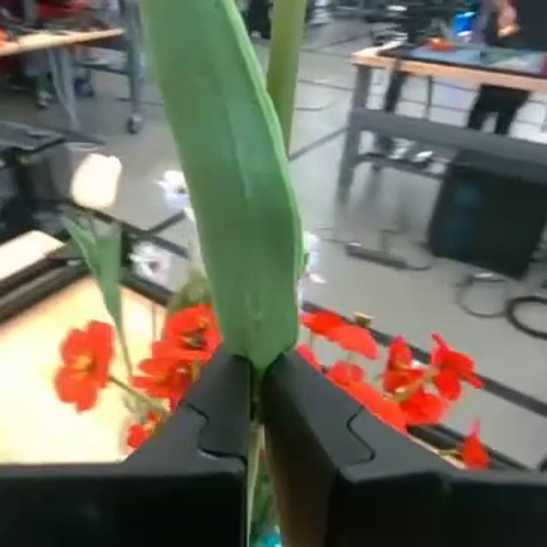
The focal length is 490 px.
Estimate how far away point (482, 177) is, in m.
2.450
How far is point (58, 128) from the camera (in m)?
3.828
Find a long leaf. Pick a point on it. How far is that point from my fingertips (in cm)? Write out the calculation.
Where the fingertips would meet: pixel (263, 361), depth ~ 10.9 cm
Long leaf: pixel (227, 183), depth ~ 8.8 cm
Forward = object depth - fingertip depth = 8.8 - 10.9 = -2.1 cm
Right of the fingertips ~ -0.8 cm
Down from the fingertips ~ -3.5 cm
Distance = sqrt(forward**2 + right**2 + down**2) = sqrt((-2.1)**2 + (-0.8)**2 + (-3.5)**2) = 4.2 cm
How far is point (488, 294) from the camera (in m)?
2.435
